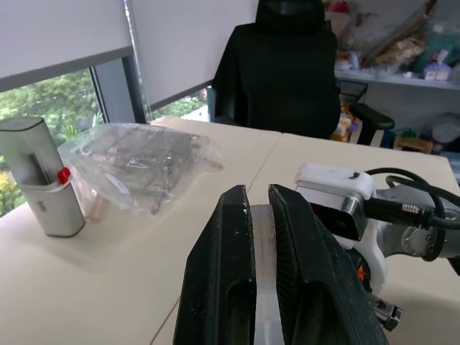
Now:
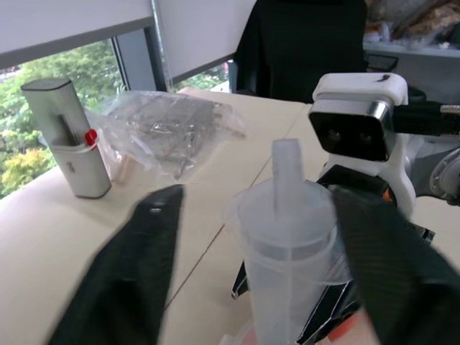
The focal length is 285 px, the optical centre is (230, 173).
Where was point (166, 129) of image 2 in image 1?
[142, 164]
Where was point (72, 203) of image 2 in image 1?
[42, 243]
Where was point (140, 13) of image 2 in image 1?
[118, 43]
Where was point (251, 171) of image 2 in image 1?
hidden
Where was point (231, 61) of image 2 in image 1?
[210, 87]
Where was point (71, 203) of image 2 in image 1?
[42, 242]
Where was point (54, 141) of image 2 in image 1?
[24, 181]
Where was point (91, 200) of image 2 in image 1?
[63, 238]
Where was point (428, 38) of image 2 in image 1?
[393, 68]
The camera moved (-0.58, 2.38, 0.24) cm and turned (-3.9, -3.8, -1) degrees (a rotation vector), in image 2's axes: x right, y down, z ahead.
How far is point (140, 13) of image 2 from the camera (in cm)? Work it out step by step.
Match in image 1: (118, 43)
Lens distortion: small
Corrected for the turn = (118, 43) rotated by (3.9, 3.8, 1) degrees = (138, 20)
Shift in y = 20 - 13 = 7 px, too small to triangulate
Depth by eye ≈ 87.6 cm
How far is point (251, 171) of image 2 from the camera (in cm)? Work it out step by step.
Match in image 1: hidden, so can't triangulate
Depth by eye ≈ 48.0 cm
